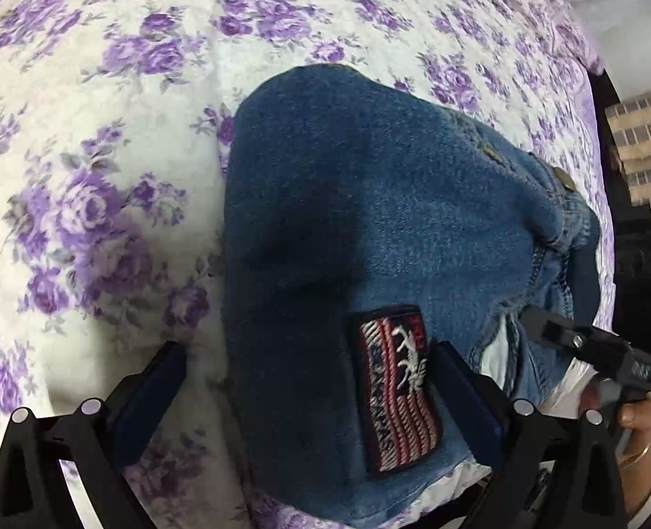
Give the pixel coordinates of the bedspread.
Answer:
(70,141)

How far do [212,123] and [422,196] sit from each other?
9.1 centimetres

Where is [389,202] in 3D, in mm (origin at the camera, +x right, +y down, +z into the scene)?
(22, -21, 98)

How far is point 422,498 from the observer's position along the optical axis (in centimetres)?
15.3

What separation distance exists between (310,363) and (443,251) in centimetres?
6.7

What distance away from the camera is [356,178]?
0.094 meters

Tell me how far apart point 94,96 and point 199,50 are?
55 millimetres

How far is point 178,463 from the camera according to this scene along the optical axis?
86mm

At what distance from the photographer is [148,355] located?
8.9 centimetres

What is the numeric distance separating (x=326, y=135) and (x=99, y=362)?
4.44 inches

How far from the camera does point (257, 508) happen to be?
10.1 centimetres

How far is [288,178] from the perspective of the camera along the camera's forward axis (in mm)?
91

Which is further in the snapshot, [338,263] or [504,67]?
[504,67]

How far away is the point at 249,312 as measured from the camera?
0.313ft

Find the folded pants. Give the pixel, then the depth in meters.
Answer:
[357,246], 0.094 meters

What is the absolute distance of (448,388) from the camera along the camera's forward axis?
9.0 centimetres

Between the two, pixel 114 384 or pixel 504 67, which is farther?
pixel 504 67

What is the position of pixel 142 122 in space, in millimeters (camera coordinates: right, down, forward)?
(-72, -57, 91)

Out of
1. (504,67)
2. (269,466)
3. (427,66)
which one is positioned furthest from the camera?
(504,67)
